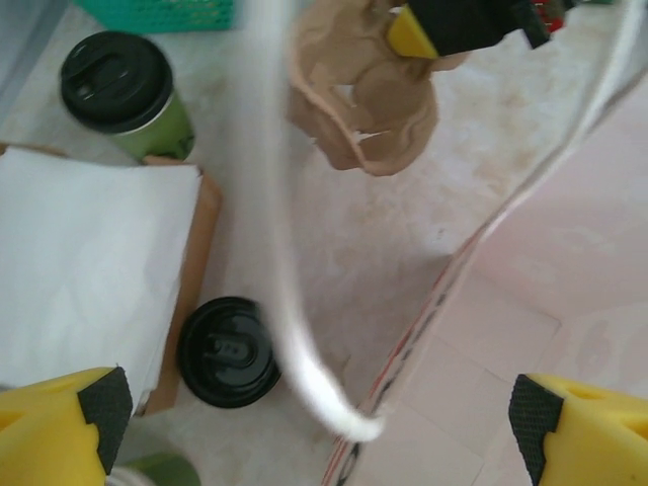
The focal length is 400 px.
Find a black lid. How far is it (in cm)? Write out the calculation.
Position in the image: (115, 75)
Endpoints: (77, 119), (152, 44)
Apparent span = sqrt((152 - 77)^2 + (119 - 44)^2) = 106 px
Actual span ≈ 8.2 cm
Distance = focal length * actual span / apparent span = 400 * 8.2 / 106 = 30.9 cm
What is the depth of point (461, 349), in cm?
34.7
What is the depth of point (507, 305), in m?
0.35
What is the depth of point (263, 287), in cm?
37.2
